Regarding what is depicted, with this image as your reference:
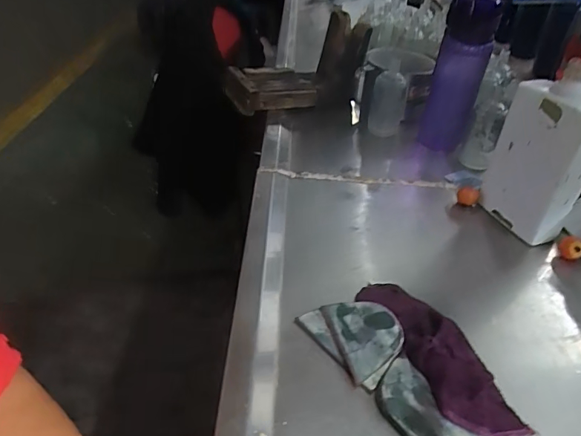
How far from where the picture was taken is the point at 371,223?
59.4 cm

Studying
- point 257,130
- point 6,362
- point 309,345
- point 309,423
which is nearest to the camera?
point 6,362

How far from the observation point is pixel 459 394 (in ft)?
1.23

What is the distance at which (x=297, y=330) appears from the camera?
1.429ft

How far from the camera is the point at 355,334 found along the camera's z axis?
0.41m

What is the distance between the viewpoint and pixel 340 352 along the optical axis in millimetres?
410

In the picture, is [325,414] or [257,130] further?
[257,130]

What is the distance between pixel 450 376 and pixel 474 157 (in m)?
0.46

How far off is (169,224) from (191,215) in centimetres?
10.6

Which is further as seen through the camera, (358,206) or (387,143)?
(387,143)

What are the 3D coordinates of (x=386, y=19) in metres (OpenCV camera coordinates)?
(0.235, -0.485, 1.123)

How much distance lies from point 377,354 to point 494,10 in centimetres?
53.7

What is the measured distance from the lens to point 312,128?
0.80 m

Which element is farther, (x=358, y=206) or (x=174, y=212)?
(x=174, y=212)

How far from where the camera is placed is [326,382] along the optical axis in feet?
1.28

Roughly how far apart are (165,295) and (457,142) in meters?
0.88

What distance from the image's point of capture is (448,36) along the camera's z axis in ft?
2.26

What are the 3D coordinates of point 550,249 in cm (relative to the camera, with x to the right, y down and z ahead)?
(32.9, 3.9, 56.8)

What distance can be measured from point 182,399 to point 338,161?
0.60m

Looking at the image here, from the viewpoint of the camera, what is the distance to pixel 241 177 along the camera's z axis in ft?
4.35

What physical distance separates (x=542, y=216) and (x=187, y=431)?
0.79 meters

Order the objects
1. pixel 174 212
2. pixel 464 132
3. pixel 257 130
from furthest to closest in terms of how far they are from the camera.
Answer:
1. pixel 174 212
2. pixel 257 130
3. pixel 464 132

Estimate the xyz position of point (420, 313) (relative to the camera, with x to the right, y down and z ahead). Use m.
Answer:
(0.127, 0.093, 0.444)
